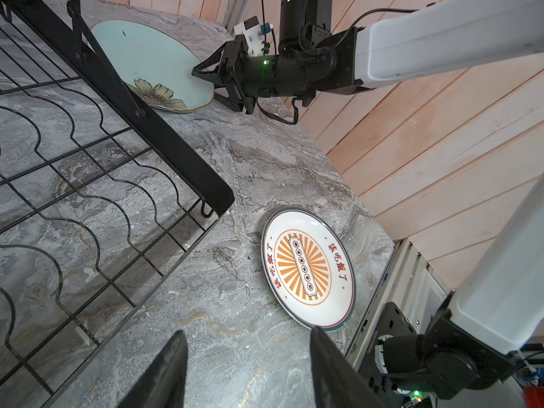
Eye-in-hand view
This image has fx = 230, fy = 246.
* **depth reading for pixel x=23, y=309:** 16.8 centimetres
* **depth reading for pixel x=388, y=65:** 27.2 centimetres
* **depth reading for pixel x=253, y=32:** 40.7 centimetres
* **depth reading for pixel x=378, y=272:** 47.6 centimetres
* **depth reading for pixel x=353, y=129:** 59.6 centimetres
* **depth reading for pixel x=6, y=185:** 19.8 centimetres
* **depth of pixel x=442, y=196:** 54.3 centimetres
* **dist pixel x=23, y=309 to pixel x=442, y=196:** 69.5 centimetres
